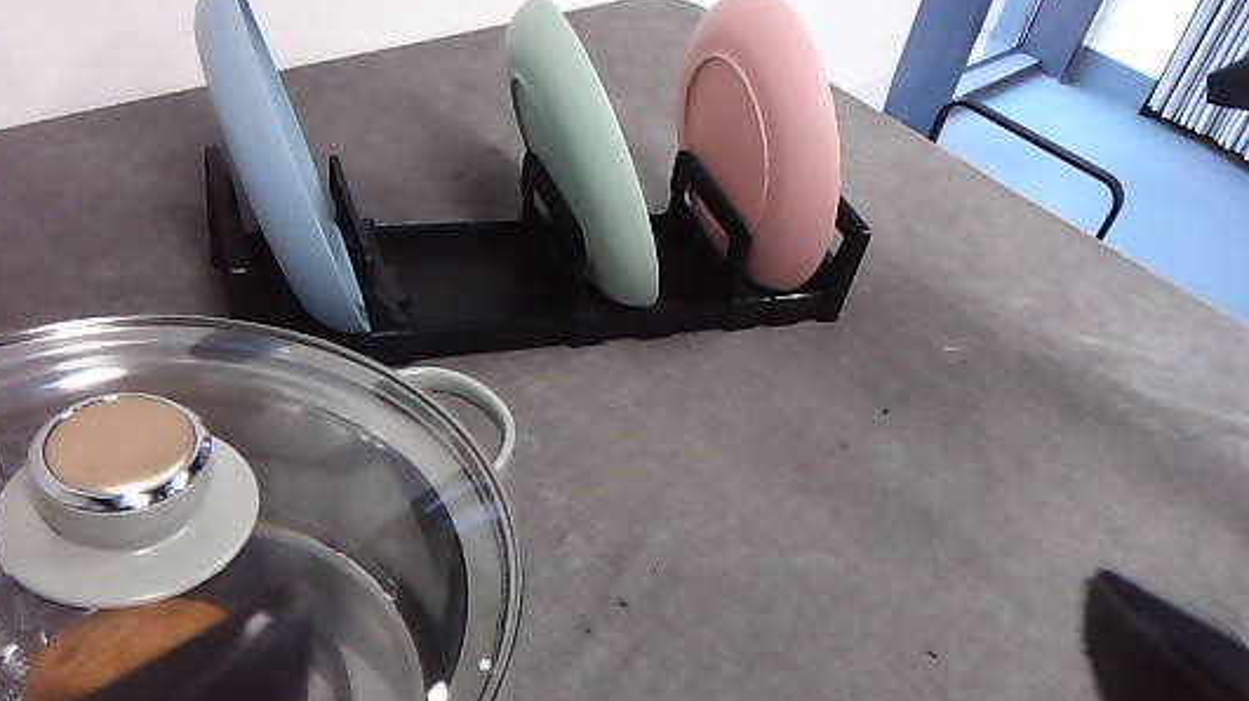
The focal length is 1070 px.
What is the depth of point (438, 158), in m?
0.817
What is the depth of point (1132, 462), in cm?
73.8
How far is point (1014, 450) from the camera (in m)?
0.717
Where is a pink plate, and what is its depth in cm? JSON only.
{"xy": [756, 92], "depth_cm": 65.5}
